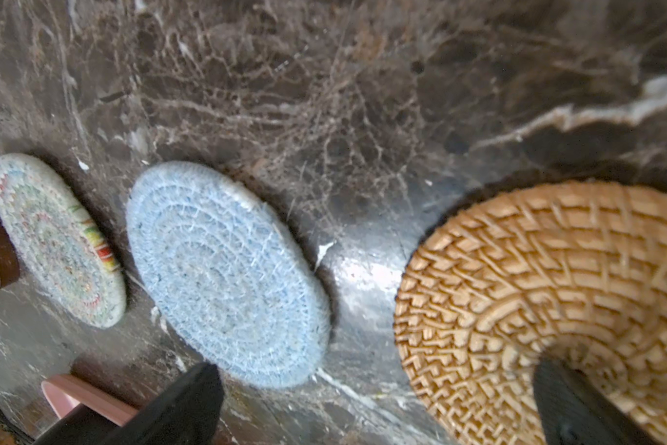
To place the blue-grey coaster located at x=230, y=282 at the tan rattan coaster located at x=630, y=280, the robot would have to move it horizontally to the right in the image.
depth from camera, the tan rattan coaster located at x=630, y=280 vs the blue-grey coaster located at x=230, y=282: closer
